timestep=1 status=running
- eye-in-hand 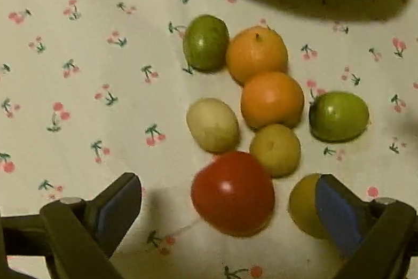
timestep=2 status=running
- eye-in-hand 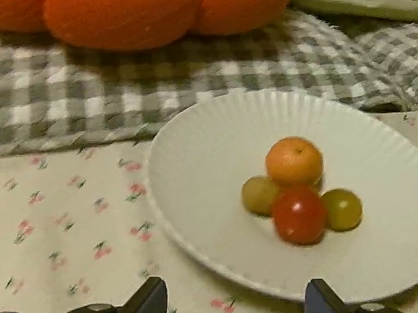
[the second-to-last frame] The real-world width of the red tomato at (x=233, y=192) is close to 35 mm.
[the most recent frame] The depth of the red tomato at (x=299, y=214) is 270 mm.
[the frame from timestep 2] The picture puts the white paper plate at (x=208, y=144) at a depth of 322 mm.
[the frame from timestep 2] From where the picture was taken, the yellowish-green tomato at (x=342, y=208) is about 288 mm away.
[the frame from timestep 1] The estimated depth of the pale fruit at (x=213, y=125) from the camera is 194 mm.
